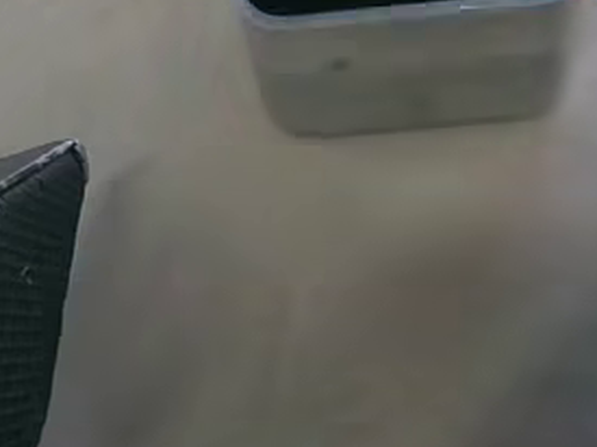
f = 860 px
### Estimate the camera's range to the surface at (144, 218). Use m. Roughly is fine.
about 0.11 metres

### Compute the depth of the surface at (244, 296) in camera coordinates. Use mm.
about 108 millimetres

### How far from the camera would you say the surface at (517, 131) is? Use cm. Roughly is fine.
about 12 centimetres

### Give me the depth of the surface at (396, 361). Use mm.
about 102 millimetres

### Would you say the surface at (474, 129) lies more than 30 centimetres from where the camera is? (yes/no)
no

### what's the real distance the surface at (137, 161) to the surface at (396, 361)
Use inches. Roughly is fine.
about 2 inches

